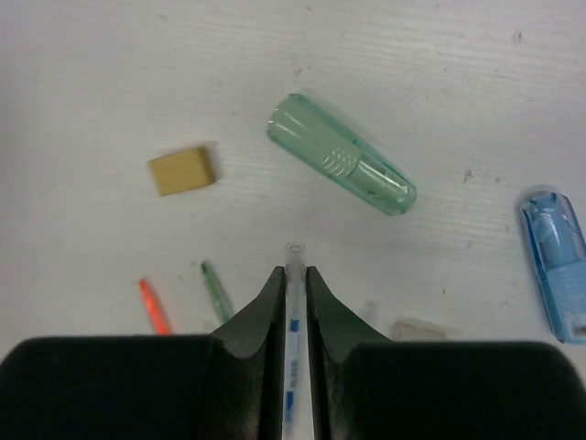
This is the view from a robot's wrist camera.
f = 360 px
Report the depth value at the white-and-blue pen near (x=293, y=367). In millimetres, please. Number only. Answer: 238
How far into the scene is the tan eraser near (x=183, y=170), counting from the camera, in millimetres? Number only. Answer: 200
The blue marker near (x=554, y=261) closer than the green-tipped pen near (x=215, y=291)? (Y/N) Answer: Y
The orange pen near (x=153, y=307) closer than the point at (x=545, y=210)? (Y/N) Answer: N
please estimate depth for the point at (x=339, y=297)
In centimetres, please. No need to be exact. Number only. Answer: 22
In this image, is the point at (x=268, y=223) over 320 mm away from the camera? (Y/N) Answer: N
